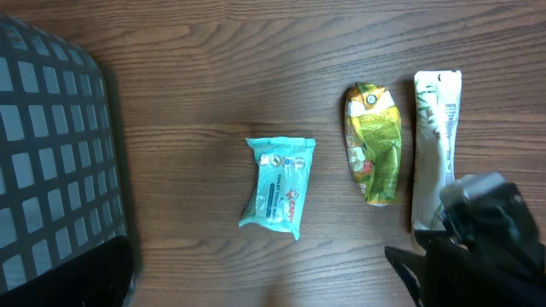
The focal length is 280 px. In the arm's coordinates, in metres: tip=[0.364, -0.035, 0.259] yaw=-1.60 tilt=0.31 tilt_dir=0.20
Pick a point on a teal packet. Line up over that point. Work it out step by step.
Teal packet: pixel (283, 153)
Where the gripper would land: (287, 151)
Gap right in the image ~ -0.005 m
Gap up in the image ~ -0.003 m
Image right, in the arm's axes = (cos(yaw), sin(yaw)) = (cos(-1.60), sin(-1.60)) = (-0.029, -1.000)
Image up, in the arm's axes = (-sin(yaw), cos(yaw)) = (1.000, -0.029)
Move = gap right * image right + gap up * image up = -0.005 * (-0.029, -1.000) + (-0.003) * (1.000, -0.029) = (-0.003, 0.005) m
Goal = tip + move = (0.364, -0.035) + (-0.003, 0.005) = (0.361, -0.030) m
Distance to move = sqrt((-0.003)**2 + 0.005**2) = 0.006 m
Lined up before the move (within 0.02 m)? 0.006 < 0.02, so yes
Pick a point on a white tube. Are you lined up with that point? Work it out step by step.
White tube: pixel (438, 84)
Where the gripper would land: (287, 151)
Gap right in the image ~ 0.160 m
Gap up in the image ~ 0.080 m
Image right, in the arm's axes = (cos(yaw), sin(yaw)) = (cos(-1.60), sin(-1.60)) = (-0.029, -1.000)
Image up, in the arm's axes = (-sin(yaw), cos(yaw)) = (1.000, -0.029)
Move = gap right * image right + gap up * image up = 0.160 * (-0.029, -1.000) + 0.080 * (1.000, -0.029) = (0.075, -0.162) m
Goal = tip + move = (0.364, -0.035) + (0.075, -0.162) = (0.439, -0.197) m
Distance to move = sqrt(0.075**2 + (-0.162)**2) = 0.179 m
Lined up (within 0.02 m)? 0.179 >= 0.02, so no
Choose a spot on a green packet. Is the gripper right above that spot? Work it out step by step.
Green packet: pixel (372, 115)
Where the gripper would land: (287, 151)
Gap right in the image ~ 0.090 m
Gap up in the image ~ 0.046 m
Image right, in the arm's axes = (cos(yaw), sin(yaw)) = (cos(-1.60), sin(-1.60)) = (-0.029, -1.000)
Image up, in the arm's axes = (-sin(yaw), cos(yaw)) = (1.000, -0.029)
Move = gap right * image right + gap up * image up = 0.090 * (-0.029, -1.000) + 0.046 * (1.000, -0.029) = (0.043, -0.091) m
Goal = tip + move = (0.364, -0.035) + (0.043, -0.091) = (0.407, -0.126) m
Distance to move = sqrt(0.043**2 + (-0.091)**2) = 0.101 m
Lined up (within 0.02 m)? 0.101 >= 0.02, so no
